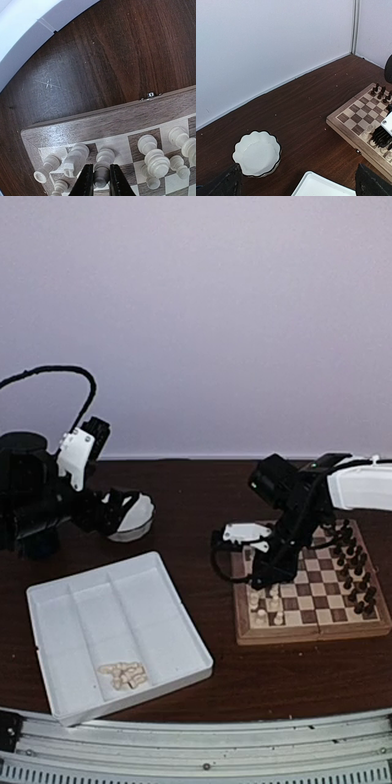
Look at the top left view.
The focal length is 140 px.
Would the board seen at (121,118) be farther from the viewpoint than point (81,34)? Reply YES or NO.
NO
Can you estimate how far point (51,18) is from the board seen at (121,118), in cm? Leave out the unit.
11.5
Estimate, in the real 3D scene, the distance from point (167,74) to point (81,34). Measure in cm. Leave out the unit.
10.4
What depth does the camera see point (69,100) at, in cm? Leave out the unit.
14.9
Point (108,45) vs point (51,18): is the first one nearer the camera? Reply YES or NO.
NO
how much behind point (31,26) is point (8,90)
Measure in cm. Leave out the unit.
5.4
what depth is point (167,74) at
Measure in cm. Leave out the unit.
13.4
